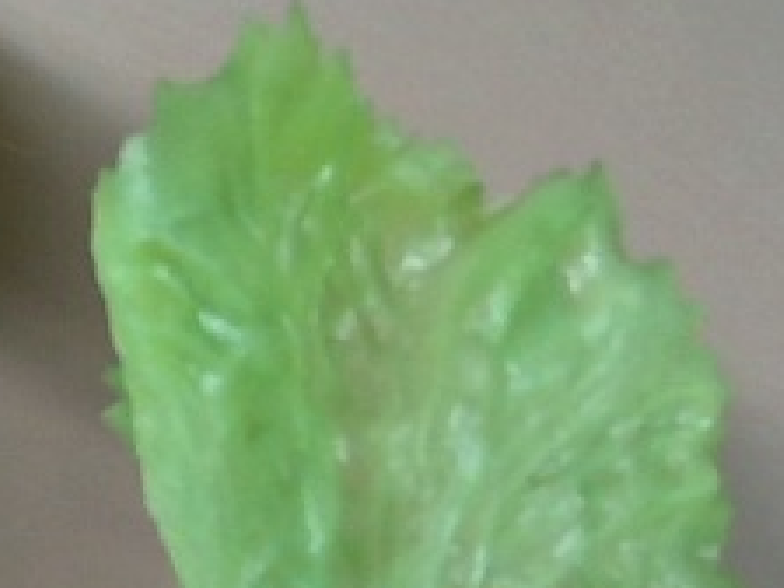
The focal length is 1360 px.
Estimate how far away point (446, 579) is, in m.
0.141
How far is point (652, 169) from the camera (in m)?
0.236
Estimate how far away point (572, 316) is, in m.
0.142
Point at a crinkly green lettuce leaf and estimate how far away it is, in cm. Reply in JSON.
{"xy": [421, 414], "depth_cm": 14.0}
